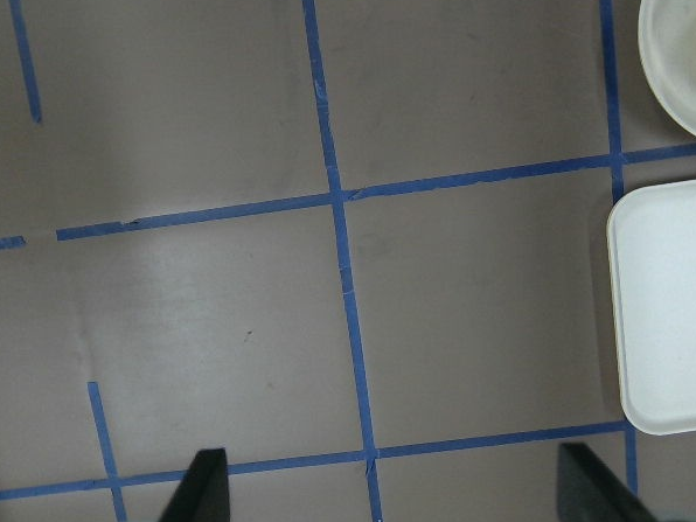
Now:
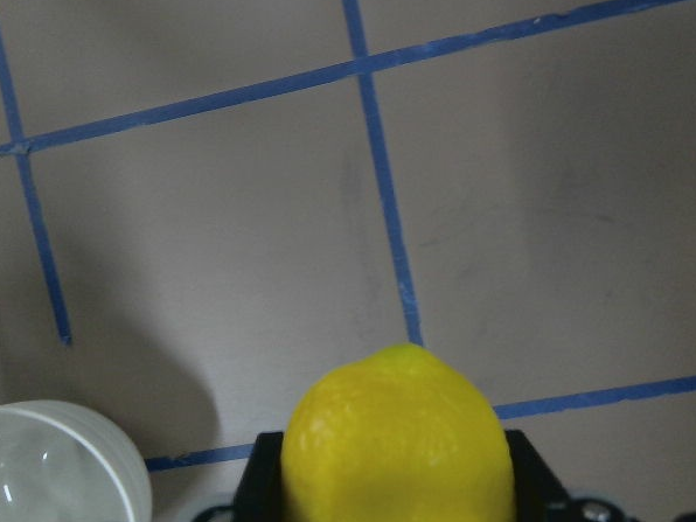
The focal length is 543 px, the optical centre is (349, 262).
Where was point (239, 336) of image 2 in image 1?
[184, 121]
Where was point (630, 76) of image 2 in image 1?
out of view
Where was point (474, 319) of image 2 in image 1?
[372, 114]
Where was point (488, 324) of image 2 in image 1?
[382, 118]
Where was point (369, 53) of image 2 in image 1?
out of view
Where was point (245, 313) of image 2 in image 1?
[190, 101]
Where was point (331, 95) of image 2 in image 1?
out of view
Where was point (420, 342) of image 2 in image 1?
[329, 132]
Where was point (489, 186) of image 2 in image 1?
[388, 5]
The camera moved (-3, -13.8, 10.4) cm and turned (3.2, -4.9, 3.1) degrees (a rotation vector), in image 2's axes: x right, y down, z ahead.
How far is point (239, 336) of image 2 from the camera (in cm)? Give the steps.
Match in image 1: (184, 121)
Lens distortion: small
Without the rotation = (184, 121) rotated by (-3.2, 4.9, -3.1) degrees = (229, 163)
Shift in y = 163 - 336 = -173 px
Pixels from centre = 163 - 262 = -99 px
Depth = (focal length × move down - pixels from centre × move ahead) / shift = (543 × (-13.8) - (-99) × 10.4) / (-173) = (-7493.4 - (-1029.6)) / (-173) = -6463.8 / (-173) = 37.4 cm
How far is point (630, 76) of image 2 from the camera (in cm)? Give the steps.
Match in image 1: out of view, so can't triangulate
Estimated depth ≈ 32.8 cm
